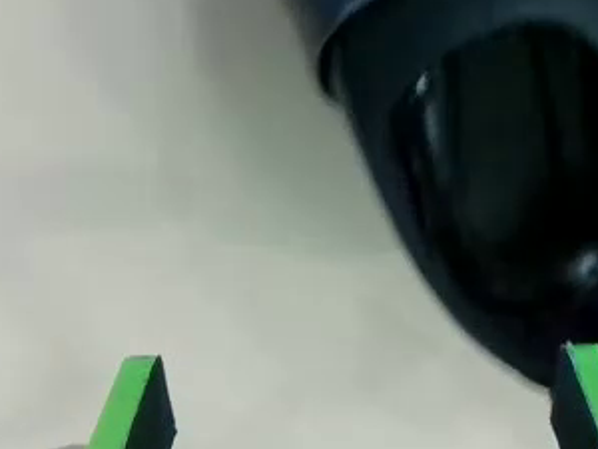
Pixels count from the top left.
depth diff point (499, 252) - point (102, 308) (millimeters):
-101
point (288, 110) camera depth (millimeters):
231
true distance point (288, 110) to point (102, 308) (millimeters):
117
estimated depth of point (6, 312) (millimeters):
288
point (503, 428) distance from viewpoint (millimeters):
329
